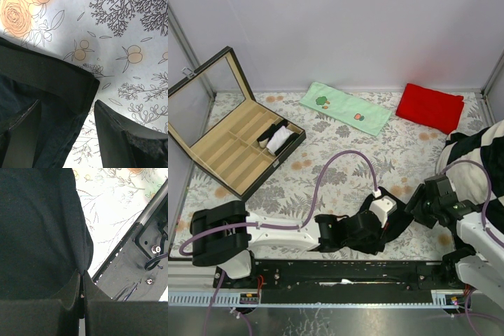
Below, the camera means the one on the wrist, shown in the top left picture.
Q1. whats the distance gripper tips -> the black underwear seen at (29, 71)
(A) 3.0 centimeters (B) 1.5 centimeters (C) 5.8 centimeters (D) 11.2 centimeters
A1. (C)

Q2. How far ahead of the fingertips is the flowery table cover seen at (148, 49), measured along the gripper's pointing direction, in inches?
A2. 0.6 inches.

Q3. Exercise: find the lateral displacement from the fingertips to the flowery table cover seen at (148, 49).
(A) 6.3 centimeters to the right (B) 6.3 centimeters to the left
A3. (A)

